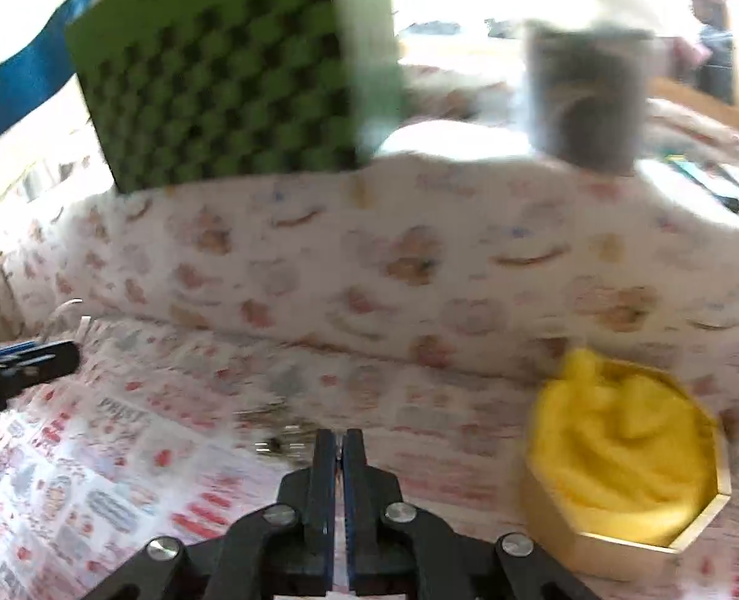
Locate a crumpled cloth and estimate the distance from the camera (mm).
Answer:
(622, 437), 167 mm

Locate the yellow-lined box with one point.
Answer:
(640, 548)

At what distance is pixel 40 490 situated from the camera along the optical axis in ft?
0.534

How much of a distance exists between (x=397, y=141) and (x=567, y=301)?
129 mm

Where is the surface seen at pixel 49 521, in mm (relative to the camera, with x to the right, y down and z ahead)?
(-208, 139, 144)

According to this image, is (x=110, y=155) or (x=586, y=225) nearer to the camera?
(x=586, y=225)

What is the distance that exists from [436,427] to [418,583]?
0.532 feet

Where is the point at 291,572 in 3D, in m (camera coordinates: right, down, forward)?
(-0.015, 0.054, 0.059)

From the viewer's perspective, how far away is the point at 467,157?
170 millimetres

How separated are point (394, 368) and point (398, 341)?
1.9cm

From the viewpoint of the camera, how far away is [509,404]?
22.2 cm

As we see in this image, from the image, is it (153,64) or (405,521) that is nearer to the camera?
(405,521)

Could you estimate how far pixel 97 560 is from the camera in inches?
5.18

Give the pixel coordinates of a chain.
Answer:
(278, 437)

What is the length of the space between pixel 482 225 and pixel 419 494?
5.61 inches

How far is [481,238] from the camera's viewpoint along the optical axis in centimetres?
18.8

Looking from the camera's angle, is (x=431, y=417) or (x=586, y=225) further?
(x=431, y=417)

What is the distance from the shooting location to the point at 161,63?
0.140 metres

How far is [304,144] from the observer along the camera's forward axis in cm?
16.0

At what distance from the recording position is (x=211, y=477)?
18.7 cm
